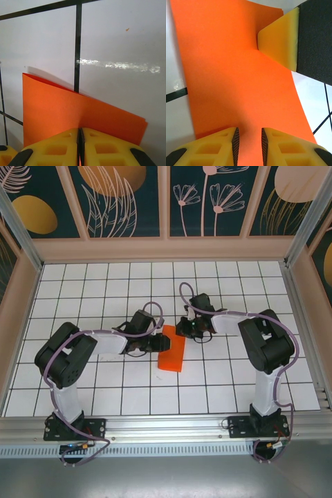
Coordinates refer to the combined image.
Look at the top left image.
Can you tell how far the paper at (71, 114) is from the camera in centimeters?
Somewhere near 9.3 cm.
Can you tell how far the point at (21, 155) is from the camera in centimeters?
Somewhere near 5.7 cm.
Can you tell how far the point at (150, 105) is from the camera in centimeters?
Somewhere near 6.7 cm.
